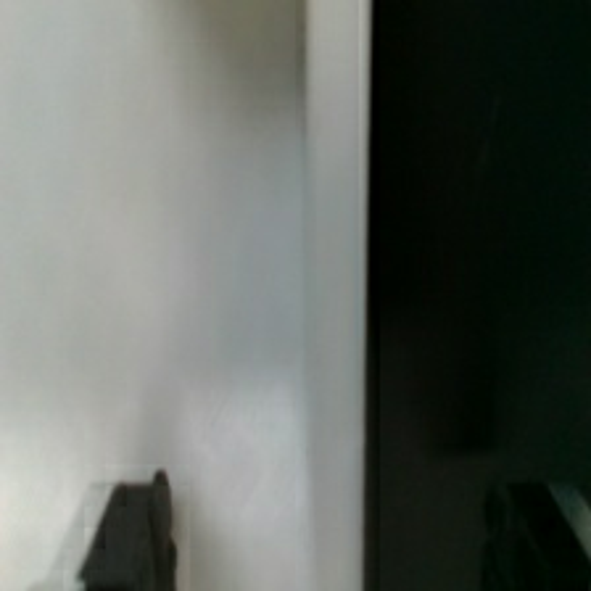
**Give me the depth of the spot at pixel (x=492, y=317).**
It's roughly 9.0 cm from the lens.

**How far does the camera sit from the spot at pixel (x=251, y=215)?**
That's 8.2 cm.

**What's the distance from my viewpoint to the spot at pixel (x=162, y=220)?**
It's 8.1 cm away.

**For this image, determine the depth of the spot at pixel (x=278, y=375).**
Approximately 8.8 cm.

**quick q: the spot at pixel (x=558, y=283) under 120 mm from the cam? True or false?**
true

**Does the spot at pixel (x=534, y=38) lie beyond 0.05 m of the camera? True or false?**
true

